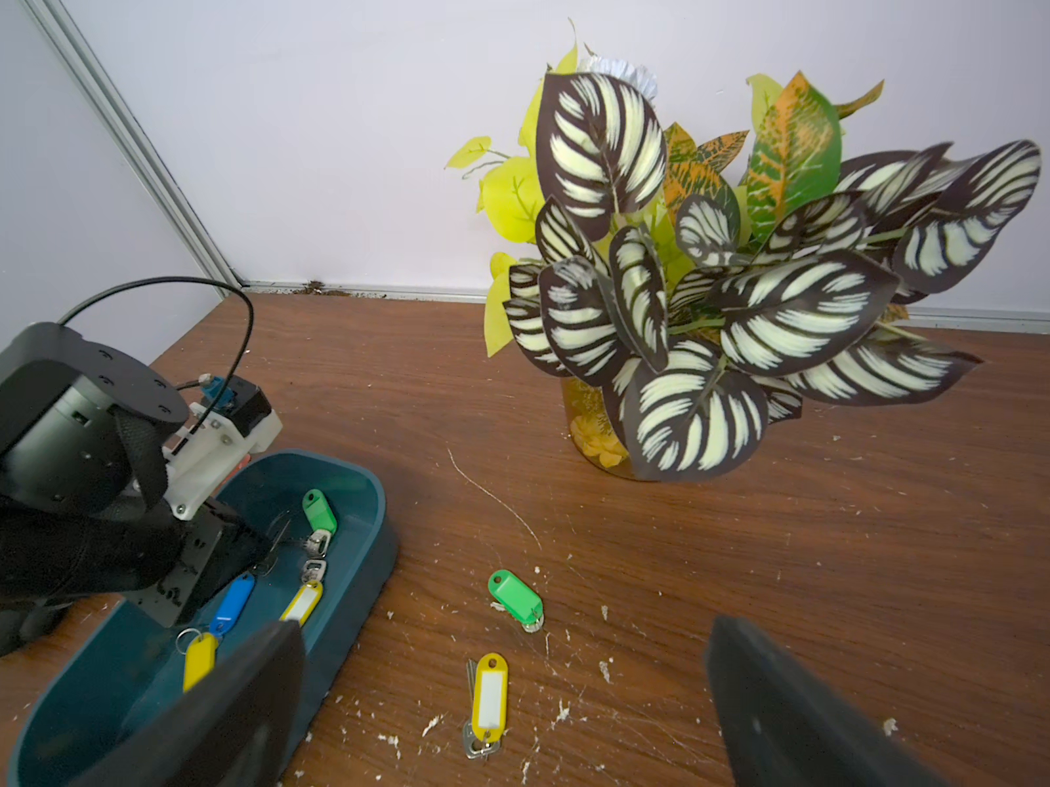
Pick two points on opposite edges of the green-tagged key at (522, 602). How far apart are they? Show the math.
Physical span ≈ 5.3 cm
Opposite edges: (494, 573), (542, 624)
Span in the image = √((542 − 494)² + (624 − 573)²) = 70 px
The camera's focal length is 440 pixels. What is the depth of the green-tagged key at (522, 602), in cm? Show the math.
Depth = focal length × physical span ÷ span in the image = 440 × 5.3 ÷ 70 = 33.3 cm
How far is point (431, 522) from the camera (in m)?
0.41
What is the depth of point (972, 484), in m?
0.34
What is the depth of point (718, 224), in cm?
19.5
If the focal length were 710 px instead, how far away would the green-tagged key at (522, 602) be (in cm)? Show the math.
Depth = focal length × physical span ÷ span in the image = 710 × 5.3 ÷ 70 = 53.8 cm
